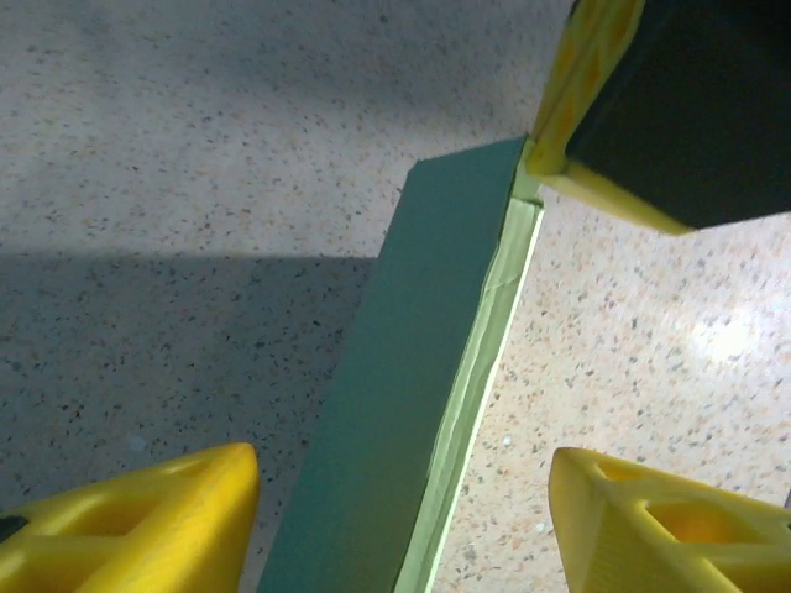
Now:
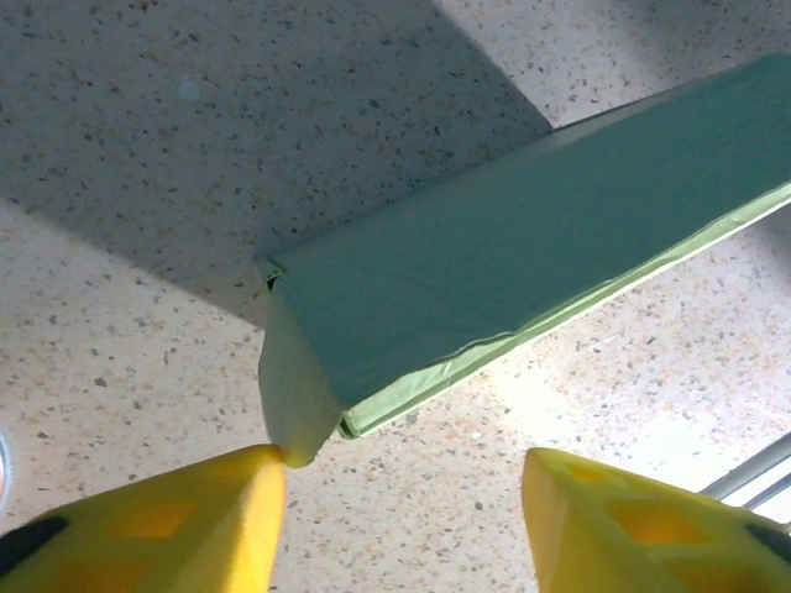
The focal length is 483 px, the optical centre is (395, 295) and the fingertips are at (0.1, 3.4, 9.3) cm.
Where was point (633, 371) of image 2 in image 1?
[641, 361]
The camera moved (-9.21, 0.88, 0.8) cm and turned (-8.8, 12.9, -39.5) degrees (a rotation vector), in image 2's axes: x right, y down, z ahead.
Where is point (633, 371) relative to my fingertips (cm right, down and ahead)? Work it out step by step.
Match in image 1: (641, 361)
Lens distortion: small
Corrected for the turn = (641, 361) rotated by (8.8, -12.9, 39.5) degrees = (456, 383)
Disparity in x = 456 - 633 = -177 px
Pixels from centre = 456 - 395 = 61 px
Depth = (focal length × move right - pixels from centre × move ahead) / disparity = (483 × (-9.21) - 61 × 0.8) / (-177) = (-4448.43 - 48.8) / (-177) = -4497.23 / (-177) = 25.4 cm
Right of the camera = (x - centre x) × depth / focal length = (633 - 395) × 25.4 / 483 = 12.5 cm
Down from the camera = (y - centre y) × depth / focal length = (371 - 295) × 25.4 / 483 = 4.0 cm
From the fingertips = (right, down, depth) - fingertips = (12.5, 4.0, 25.4) - (0.1, 3.4, 9.3) = (12.4, 0.6, 16.1) cm
Would closing now pinch that exact spot? no
